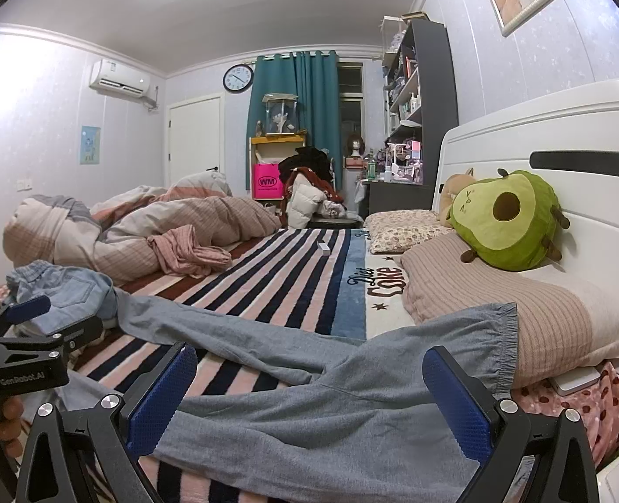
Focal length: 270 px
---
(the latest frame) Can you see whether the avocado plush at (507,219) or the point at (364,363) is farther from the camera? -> The avocado plush at (507,219).
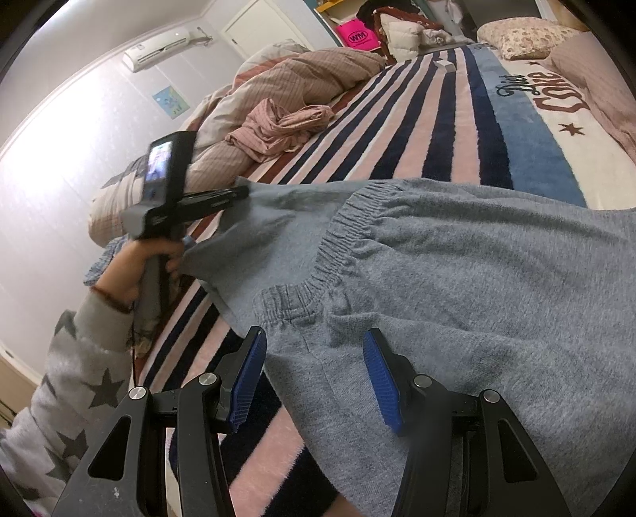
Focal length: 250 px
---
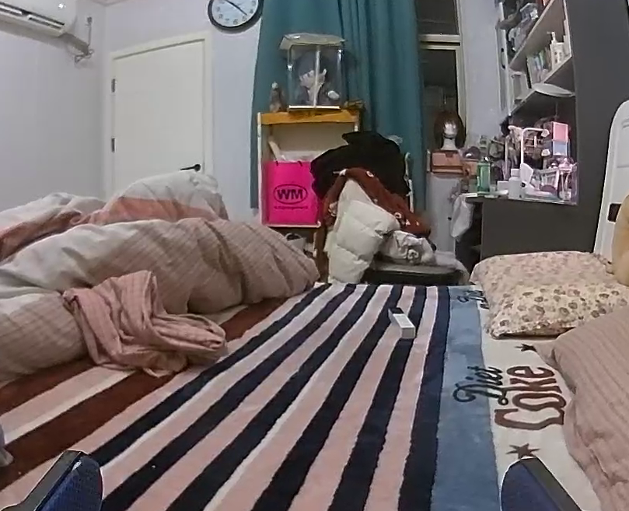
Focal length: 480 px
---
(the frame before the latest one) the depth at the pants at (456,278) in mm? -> 105 millimetres.
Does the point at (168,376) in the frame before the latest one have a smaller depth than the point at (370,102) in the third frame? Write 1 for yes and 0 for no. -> 1
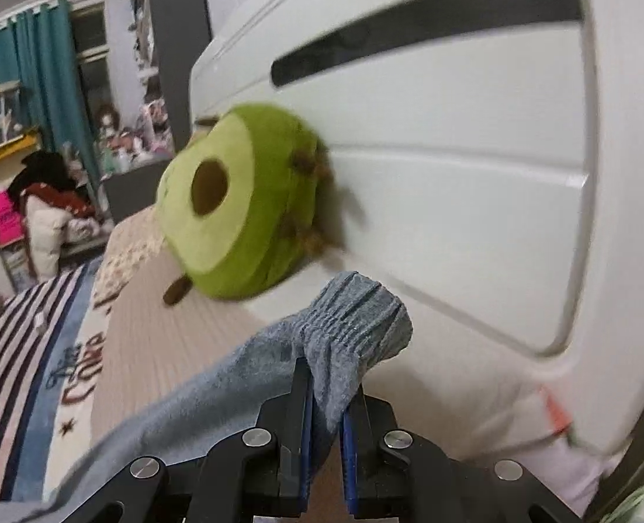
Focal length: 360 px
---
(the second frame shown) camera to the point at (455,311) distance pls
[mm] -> 98 millimetres.
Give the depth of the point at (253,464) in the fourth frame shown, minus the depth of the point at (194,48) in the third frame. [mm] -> -3240 millimetres.
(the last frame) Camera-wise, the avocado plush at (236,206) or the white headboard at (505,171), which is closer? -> The white headboard.
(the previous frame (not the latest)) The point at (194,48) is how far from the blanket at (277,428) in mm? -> 3387 millimetres.
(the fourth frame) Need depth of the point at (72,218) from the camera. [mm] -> 1674 millimetres.
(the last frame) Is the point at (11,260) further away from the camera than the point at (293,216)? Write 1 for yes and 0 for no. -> 1
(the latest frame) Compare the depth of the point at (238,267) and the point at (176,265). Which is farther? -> The point at (176,265).
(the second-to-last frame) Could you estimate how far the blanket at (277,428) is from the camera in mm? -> 564 millimetres.
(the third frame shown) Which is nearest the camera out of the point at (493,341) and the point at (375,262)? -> The point at (493,341).
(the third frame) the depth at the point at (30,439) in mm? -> 475 millimetres.
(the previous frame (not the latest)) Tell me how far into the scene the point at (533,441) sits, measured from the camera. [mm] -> 491 millimetres.
